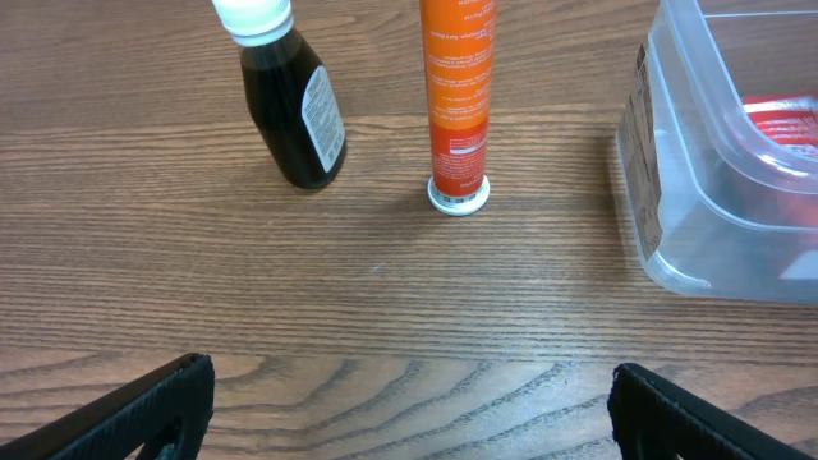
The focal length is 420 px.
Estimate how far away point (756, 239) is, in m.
0.150
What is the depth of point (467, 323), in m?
0.196
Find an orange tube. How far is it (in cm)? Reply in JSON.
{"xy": [458, 21], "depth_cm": 13.7}
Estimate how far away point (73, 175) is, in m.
0.277
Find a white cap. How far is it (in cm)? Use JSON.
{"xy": [243, 24], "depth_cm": 16.9}
